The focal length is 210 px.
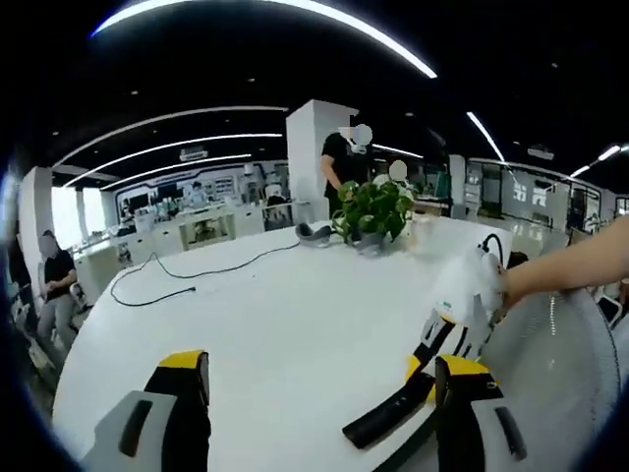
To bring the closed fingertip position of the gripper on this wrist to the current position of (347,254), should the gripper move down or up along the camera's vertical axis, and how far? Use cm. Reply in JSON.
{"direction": "up", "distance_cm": 5.0}

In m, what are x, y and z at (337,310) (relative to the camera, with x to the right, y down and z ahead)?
(0.026, 0.124, 0.448)

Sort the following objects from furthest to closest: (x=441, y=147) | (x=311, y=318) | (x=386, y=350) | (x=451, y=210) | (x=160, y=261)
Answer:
1. (x=451, y=210)
2. (x=441, y=147)
3. (x=160, y=261)
4. (x=311, y=318)
5. (x=386, y=350)

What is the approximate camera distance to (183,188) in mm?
4180

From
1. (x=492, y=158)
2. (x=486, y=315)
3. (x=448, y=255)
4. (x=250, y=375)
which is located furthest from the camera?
(x=492, y=158)

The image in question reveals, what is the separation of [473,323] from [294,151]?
12.265 ft

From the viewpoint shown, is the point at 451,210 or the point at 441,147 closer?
the point at 441,147

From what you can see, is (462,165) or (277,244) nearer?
(277,244)

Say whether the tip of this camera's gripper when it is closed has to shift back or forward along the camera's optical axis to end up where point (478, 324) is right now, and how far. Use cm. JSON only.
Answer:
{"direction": "forward", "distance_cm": 2.5}

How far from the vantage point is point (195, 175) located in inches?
169.76

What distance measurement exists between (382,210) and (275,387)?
28.10 inches

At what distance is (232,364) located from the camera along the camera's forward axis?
0.967ft

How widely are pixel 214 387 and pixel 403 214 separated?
2.845 ft

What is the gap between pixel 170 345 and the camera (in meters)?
0.31

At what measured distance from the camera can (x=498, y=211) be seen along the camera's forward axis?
418.1 cm

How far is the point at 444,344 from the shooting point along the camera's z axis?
1.017 feet

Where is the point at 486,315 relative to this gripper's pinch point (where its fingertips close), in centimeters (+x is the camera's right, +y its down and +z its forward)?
(15.4, 0.7, 2.3)

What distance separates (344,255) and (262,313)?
0.41m

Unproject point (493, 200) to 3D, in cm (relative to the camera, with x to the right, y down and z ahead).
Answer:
(467.9, -150.4, 423.0)

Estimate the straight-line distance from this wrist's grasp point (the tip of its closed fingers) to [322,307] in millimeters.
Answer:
345

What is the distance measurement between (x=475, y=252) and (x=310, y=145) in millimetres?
3221

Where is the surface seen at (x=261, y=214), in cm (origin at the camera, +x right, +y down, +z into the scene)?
(-87.0, -53.5, 270.5)

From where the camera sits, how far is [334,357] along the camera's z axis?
318mm

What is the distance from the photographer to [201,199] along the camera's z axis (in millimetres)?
4365

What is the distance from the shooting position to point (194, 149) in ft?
13.30

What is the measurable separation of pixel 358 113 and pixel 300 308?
11.632 ft

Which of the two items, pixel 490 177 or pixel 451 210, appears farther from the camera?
pixel 490 177
